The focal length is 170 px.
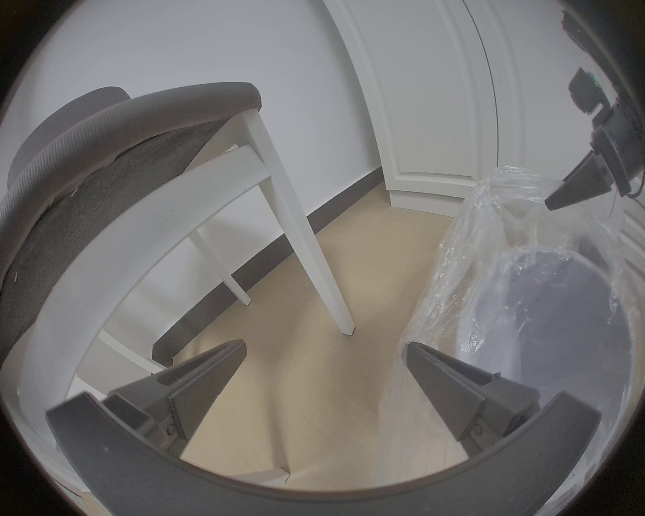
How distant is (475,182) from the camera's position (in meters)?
0.39

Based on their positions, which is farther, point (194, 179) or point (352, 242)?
point (352, 242)

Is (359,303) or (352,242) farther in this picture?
(352,242)

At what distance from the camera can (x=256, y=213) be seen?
1.875ft

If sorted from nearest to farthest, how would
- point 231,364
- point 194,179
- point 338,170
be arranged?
point 231,364, point 194,179, point 338,170

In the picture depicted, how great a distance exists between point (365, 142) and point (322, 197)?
41.8cm

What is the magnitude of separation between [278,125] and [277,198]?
1.756 feet

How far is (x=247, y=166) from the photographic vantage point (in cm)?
13.9

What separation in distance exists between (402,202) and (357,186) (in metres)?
0.28

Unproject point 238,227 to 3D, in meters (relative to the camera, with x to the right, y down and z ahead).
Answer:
(-0.280, -0.105, 0.543)

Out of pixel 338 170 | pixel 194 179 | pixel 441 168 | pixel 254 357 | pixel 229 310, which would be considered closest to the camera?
pixel 194 179

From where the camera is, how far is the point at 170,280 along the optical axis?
16.93 inches

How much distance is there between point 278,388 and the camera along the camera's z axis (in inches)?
12.55

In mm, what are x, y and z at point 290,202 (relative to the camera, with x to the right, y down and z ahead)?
(-36, -64, 188)

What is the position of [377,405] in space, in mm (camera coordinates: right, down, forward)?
(98, 259, 243)

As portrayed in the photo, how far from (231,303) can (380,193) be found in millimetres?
865

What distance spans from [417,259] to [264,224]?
51.5 cm

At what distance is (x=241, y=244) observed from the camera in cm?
56.2

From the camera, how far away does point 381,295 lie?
420 mm

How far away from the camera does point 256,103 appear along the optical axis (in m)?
0.12

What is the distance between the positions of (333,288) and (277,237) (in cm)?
43.1

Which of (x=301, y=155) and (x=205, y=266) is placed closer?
(x=205, y=266)

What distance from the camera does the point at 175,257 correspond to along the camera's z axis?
42.8 cm
